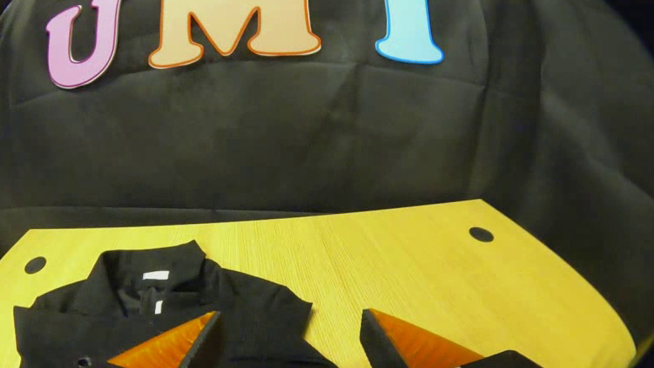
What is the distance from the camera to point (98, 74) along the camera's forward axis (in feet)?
1.215

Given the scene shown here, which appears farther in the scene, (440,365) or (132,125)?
(132,125)

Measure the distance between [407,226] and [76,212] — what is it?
0.768 metres

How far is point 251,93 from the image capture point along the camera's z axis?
0.462 metres

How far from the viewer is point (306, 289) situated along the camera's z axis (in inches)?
11.56

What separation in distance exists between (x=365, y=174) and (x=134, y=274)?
18.55 inches

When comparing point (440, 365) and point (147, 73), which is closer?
point (440, 365)

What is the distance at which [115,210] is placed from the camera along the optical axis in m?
0.477

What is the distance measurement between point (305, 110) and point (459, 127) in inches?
12.87

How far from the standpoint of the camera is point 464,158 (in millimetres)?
532

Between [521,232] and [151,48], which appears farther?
[521,232]

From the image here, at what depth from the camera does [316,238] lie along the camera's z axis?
0.395 metres

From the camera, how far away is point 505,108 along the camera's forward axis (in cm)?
48.9

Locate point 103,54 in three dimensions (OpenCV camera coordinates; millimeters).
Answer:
(-463, -340, 352)

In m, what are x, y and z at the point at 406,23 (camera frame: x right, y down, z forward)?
(0.177, -0.381, 0.444)

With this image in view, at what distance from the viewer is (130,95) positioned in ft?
1.343

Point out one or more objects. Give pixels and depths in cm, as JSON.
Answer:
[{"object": "garment", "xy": [233, 340], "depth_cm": 19.6}, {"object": "yellow wood-grain table", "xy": [428, 267], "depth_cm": 34.5}, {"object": "desk", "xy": [470, 284], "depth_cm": 31.2}]

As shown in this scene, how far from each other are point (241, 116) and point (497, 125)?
54.7 cm
